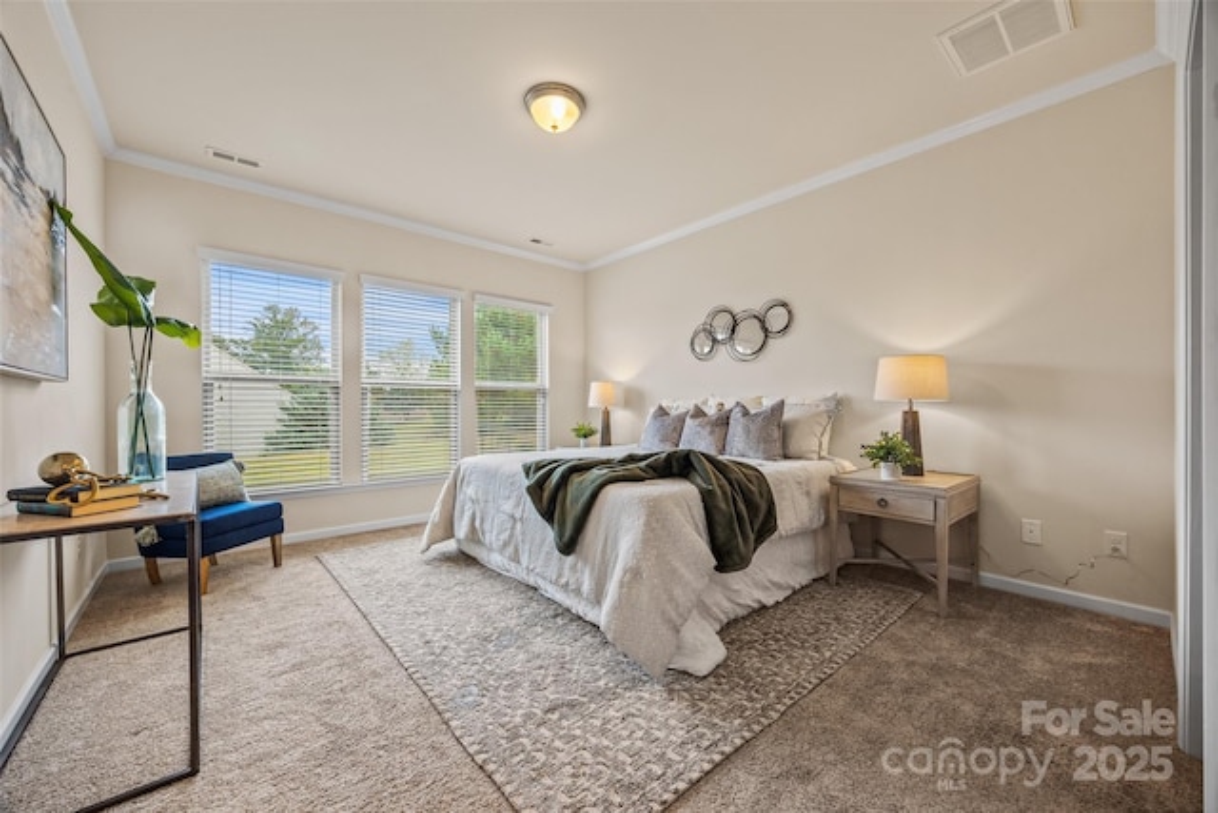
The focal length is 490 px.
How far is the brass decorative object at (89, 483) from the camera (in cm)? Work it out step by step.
Opposite edges: (39, 477), (128, 477)
Real size ≈ 26.5 cm
Size in the image = 128 − 39 = 89 px
Depth = focal length × real size / size in the image = 490 × 26.5 / 89 = 145.9 cm
